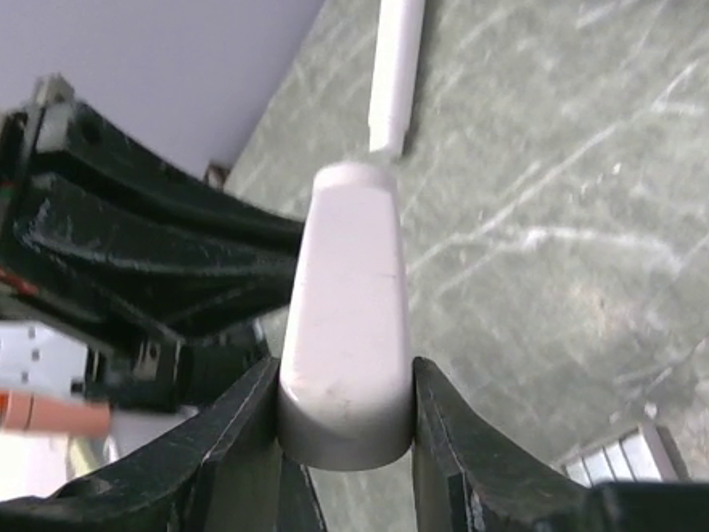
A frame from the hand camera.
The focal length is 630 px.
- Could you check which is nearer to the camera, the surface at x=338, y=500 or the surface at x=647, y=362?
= surface at x=647, y=362
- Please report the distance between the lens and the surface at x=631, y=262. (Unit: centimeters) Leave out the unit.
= 31.8
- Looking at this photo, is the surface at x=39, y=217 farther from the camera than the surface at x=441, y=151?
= no
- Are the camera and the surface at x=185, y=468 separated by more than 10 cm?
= no
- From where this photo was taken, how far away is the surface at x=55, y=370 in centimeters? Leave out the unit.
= 48.9
